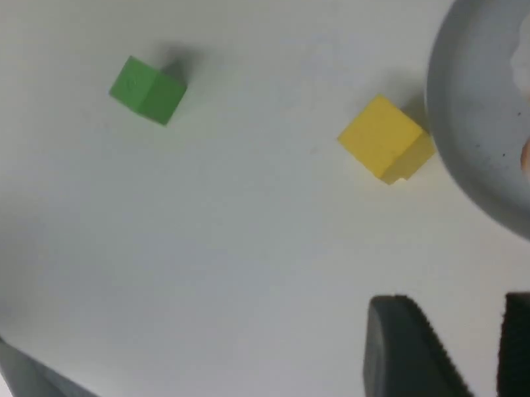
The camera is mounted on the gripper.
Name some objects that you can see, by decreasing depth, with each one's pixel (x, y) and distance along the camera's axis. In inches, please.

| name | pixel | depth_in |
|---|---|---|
| green block | [149, 93] | 16.7 |
| yellow block | [382, 138] | 13.0 |

